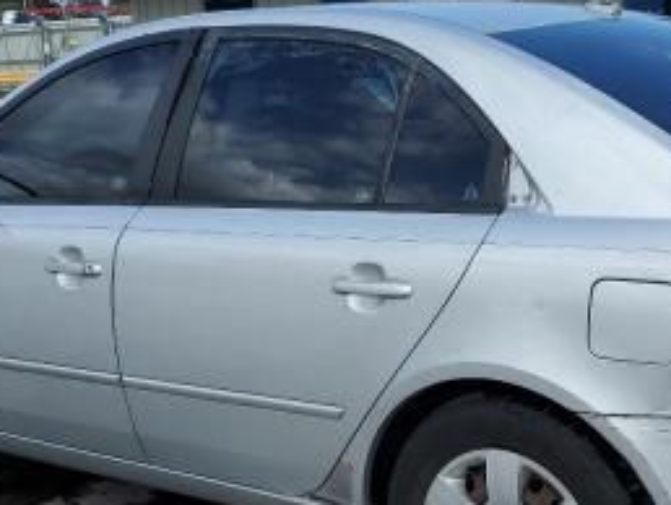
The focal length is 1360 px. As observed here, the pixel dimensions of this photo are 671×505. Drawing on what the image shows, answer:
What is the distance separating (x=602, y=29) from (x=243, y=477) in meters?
1.51

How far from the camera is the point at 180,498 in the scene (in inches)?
183

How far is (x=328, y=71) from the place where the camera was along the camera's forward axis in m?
3.52

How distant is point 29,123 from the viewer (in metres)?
4.23

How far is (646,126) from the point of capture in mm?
2962

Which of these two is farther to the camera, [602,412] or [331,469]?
[331,469]

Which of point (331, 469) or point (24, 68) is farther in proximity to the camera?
point (24, 68)

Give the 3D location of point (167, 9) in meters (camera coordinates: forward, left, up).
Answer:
(21.35, 2.53, 3.69)

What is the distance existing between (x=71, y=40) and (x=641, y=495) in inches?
1378

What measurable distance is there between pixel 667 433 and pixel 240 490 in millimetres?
1330

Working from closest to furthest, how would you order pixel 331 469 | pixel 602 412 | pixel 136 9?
pixel 602 412 < pixel 331 469 < pixel 136 9

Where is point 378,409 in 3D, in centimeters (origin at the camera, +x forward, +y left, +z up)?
(318, -10, -37)

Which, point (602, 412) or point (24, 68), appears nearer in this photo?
point (602, 412)

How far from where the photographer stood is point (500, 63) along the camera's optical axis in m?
3.19

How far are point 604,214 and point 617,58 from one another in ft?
2.10

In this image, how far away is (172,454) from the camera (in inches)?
147

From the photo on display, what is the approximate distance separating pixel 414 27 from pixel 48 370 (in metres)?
1.48

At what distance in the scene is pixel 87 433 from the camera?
3.95 m

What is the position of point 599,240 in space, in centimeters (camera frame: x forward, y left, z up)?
(281, -55, 3)

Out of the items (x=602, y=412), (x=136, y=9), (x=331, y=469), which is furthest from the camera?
(x=136, y=9)

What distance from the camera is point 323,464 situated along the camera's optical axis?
3347mm

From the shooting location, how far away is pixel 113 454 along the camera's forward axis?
3924mm

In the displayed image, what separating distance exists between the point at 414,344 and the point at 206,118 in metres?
1.03
